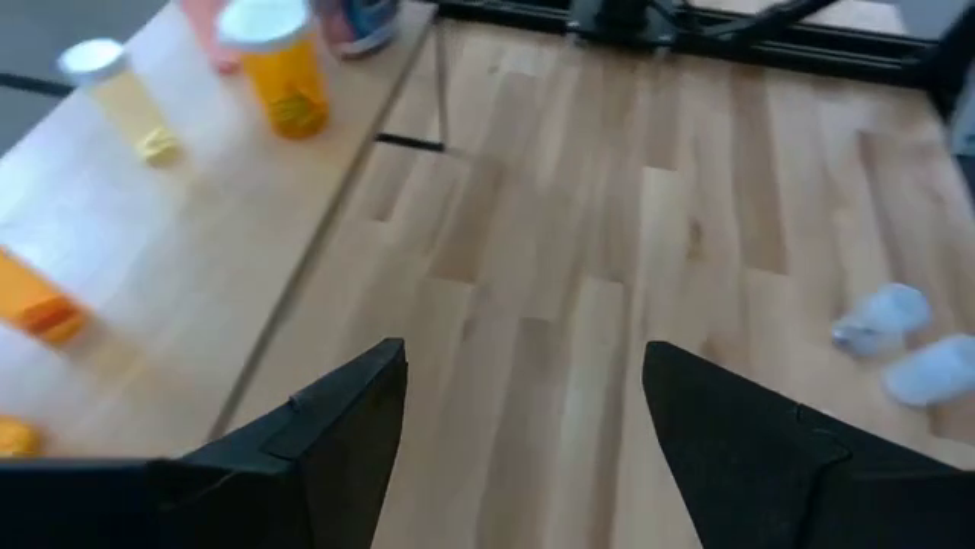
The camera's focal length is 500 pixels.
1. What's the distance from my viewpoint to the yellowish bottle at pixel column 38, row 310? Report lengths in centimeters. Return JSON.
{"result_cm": 21.1}
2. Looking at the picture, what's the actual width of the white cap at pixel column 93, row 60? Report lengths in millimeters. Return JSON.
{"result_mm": 29}
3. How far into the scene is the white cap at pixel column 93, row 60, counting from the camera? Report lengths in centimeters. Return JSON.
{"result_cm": 23.7}
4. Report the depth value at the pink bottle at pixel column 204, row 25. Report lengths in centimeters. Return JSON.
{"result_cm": 30.3}
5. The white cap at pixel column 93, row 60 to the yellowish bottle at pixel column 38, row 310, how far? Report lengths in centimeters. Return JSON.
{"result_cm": 12.2}
